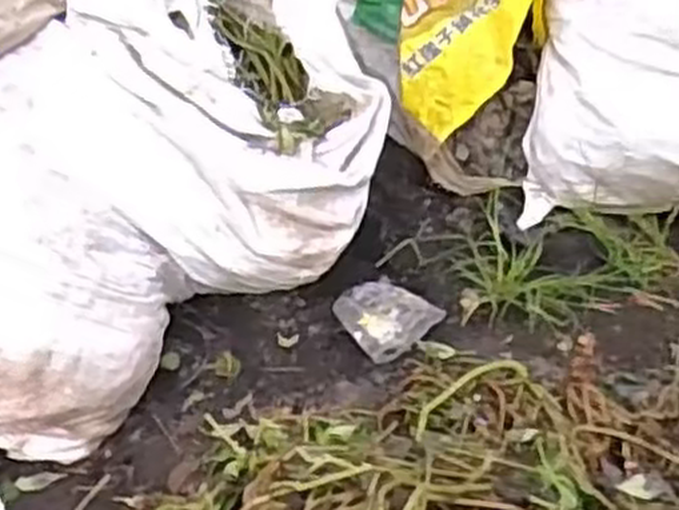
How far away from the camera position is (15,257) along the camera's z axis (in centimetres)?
107.8

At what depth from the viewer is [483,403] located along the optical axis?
1.12m

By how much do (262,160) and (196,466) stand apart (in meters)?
0.39

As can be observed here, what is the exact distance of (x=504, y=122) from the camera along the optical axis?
1539 mm

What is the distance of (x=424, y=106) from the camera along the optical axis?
4.984 ft

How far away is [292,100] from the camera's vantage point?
1.31 metres

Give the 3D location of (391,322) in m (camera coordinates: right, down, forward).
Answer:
(0.071, 0.092, 1.290)

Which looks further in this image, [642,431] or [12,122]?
[12,122]

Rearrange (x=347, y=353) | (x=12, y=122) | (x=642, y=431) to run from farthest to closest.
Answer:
(x=347, y=353) → (x=12, y=122) → (x=642, y=431)

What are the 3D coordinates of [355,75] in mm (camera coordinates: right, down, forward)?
(21, -241, 1272)

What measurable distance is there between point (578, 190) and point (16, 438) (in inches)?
33.22

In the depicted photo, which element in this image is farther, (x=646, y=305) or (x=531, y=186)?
(x=531, y=186)

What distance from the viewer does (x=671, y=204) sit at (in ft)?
4.61

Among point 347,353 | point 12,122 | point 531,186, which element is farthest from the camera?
point 531,186

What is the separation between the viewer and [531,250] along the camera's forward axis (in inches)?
53.89

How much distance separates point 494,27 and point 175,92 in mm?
546

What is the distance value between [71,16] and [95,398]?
0.53 metres

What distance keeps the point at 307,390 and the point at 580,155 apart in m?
0.52

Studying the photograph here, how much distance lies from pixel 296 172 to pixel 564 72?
47.7cm

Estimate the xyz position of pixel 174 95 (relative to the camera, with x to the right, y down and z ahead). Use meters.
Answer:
(-0.215, -0.208, 1.232)

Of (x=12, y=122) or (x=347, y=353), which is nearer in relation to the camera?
(x=12, y=122)

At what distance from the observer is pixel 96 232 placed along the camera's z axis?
1161mm

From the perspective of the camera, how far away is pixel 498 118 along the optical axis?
5.059 feet
